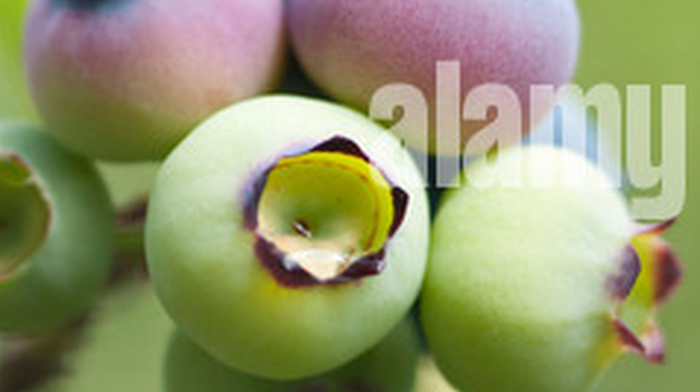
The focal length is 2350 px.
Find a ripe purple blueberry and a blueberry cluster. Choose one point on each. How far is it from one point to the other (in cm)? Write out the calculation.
Ripe purple blueberry: at (434, 4), depth ~ 11.5 cm
Blueberry cluster: at (303, 171), depth ~ 11.0 cm
Gap across the image ~ 1.0 cm
Depth gap = 11.5 - 11.0 = 0.5 cm
Distance = sqrt(gap across the image**2 + depth gap**2) = sqrt(1.0**2 + 0.5**2) = 1.1 cm
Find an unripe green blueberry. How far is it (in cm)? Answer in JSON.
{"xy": [288, 235], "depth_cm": 11.0}
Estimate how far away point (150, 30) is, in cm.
11.6
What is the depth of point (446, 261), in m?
0.115
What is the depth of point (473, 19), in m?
0.115
